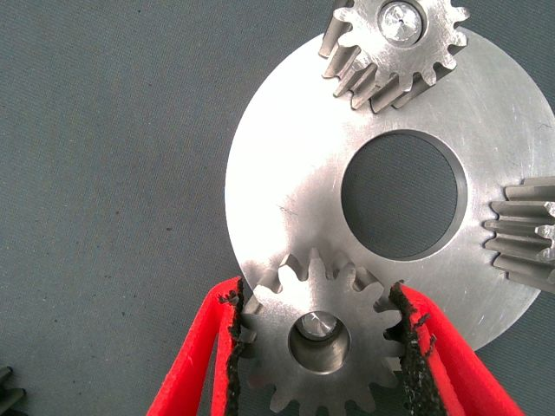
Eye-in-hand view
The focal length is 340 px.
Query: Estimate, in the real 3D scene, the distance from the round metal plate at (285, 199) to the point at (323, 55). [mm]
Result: It's about 55 mm.
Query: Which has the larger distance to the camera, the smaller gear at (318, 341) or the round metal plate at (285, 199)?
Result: That's the round metal plate.
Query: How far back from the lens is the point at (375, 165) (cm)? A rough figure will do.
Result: Estimated at 13 cm.
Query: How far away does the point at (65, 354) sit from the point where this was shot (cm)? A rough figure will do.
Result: 13 cm or so.
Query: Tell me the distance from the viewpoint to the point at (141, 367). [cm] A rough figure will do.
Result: It's about 13 cm away.
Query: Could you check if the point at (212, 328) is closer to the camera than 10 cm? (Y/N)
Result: Y
